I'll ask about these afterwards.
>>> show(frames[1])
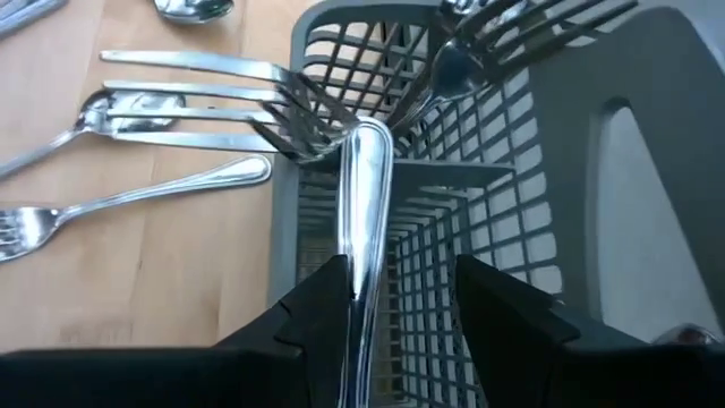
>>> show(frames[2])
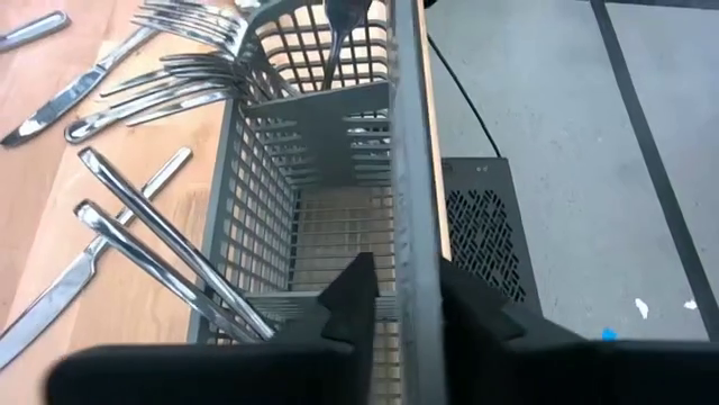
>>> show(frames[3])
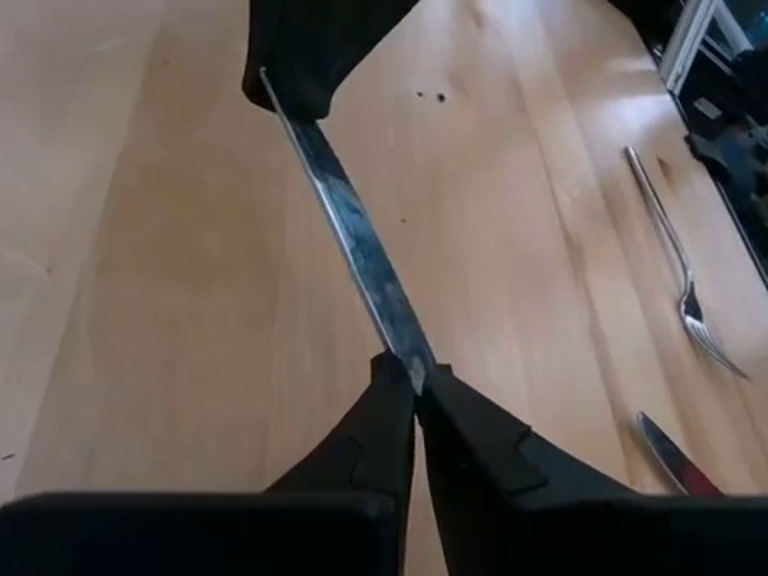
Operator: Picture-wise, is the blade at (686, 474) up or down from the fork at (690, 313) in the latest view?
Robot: Down.
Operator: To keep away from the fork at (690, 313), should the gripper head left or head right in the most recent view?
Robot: Left.
